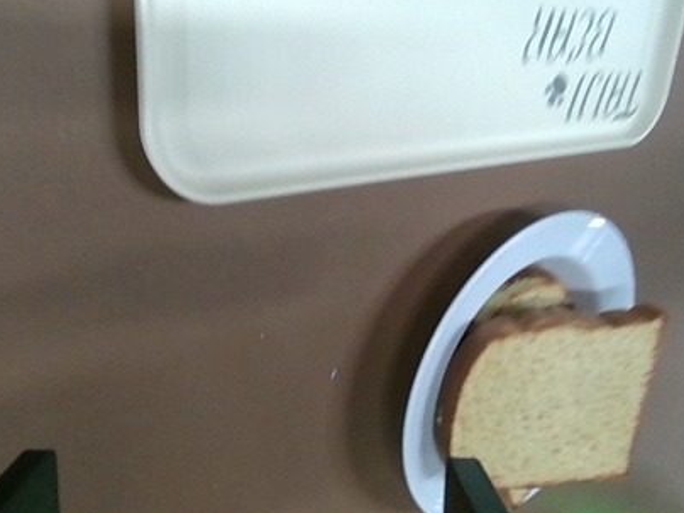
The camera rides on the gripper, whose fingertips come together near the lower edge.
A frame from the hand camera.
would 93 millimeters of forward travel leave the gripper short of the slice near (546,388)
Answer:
yes
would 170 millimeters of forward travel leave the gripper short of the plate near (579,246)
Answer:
yes
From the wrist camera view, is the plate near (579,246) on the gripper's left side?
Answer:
no
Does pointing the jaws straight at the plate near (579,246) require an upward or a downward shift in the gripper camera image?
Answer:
up
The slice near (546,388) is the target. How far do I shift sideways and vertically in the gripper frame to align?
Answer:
right 155 millimeters, down 39 millimeters
